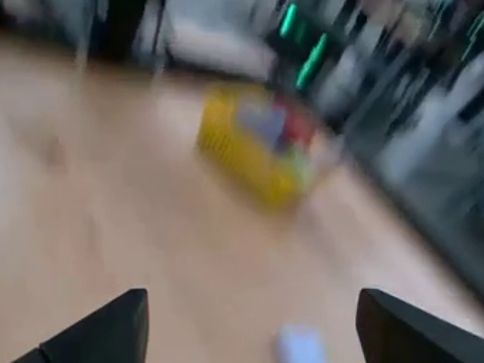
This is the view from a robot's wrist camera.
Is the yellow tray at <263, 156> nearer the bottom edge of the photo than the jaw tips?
No.
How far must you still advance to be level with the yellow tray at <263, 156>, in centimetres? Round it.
The yellow tray at <263, 156>: 39cm.
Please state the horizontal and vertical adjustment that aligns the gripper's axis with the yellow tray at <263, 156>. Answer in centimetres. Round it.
It's 4cm right and 4cm down.
